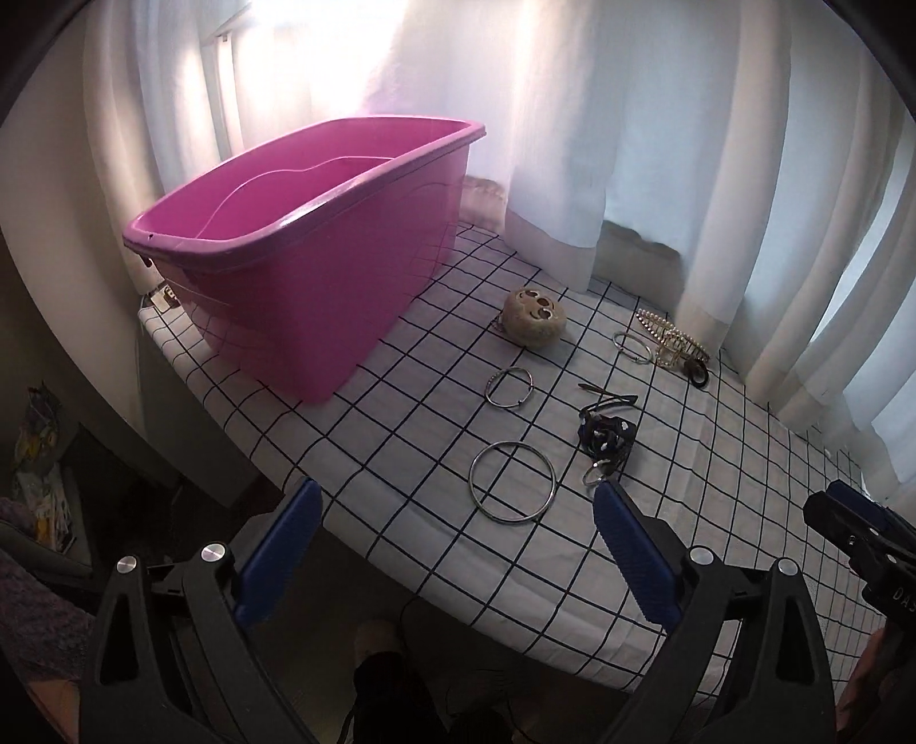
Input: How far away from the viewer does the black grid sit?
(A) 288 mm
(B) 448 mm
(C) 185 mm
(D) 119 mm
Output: A
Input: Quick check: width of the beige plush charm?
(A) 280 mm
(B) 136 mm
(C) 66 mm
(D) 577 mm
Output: C
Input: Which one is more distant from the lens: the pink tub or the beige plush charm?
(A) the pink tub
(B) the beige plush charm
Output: B
